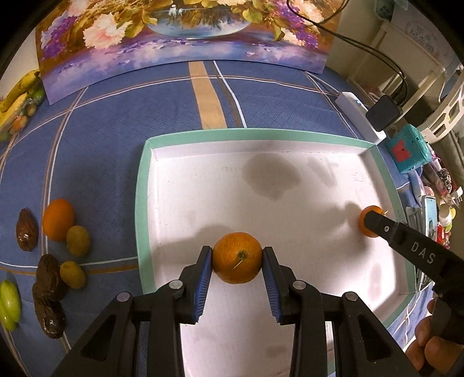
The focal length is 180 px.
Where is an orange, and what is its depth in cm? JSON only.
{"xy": [237, 254], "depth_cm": 10.4}
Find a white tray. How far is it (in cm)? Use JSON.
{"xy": [297, 190], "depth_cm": 16.9}
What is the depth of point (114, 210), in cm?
13.0
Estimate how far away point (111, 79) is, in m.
0.19
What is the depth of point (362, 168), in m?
0.21
